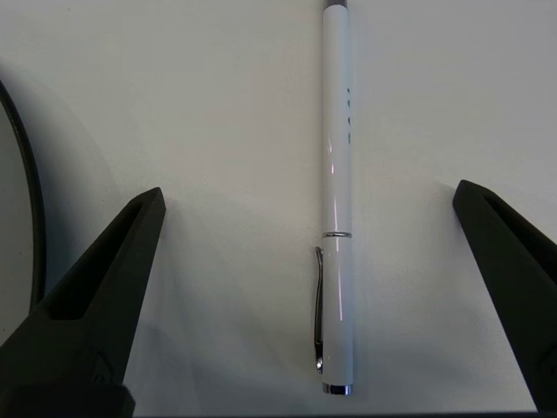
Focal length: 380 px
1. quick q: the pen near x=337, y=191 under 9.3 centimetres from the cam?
no
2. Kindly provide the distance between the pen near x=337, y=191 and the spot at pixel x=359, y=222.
13 millimetres
